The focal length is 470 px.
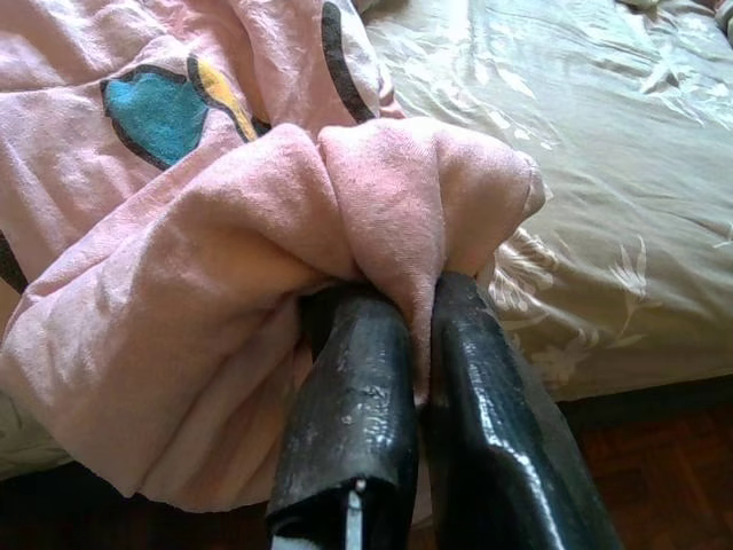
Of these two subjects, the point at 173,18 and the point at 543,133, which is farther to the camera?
the point at 543,133

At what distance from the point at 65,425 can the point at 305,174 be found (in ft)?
0.237

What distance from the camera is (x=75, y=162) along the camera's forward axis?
0.174 m

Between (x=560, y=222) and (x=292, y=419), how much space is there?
366mm

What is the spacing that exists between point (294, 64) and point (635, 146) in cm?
44.8

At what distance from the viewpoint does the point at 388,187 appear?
0.270 feet

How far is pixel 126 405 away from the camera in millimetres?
90

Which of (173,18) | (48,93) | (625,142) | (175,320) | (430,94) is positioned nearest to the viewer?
(175,320)

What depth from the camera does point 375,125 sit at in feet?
0.311

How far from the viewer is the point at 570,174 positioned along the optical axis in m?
0.418

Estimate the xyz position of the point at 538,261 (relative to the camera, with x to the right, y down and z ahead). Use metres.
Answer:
(0.136, -0.006, 0.349)

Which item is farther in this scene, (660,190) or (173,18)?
(660,190)

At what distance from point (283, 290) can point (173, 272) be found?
2.0 centimetres

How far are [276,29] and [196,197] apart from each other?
0.552 feet

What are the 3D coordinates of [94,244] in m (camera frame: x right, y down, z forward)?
(-0.086, -0.008, 0.148)

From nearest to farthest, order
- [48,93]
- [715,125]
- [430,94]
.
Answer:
[48,93], [430,94], [715,125]

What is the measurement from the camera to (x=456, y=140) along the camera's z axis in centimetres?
9.4

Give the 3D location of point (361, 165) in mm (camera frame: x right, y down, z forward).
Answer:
(0, -19, 85)

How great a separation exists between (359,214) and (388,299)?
15mm

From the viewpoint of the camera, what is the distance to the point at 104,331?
94mm

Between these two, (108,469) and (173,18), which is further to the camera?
(173,18)

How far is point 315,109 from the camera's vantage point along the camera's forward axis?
0.204m

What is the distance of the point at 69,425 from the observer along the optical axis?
0.310 feet
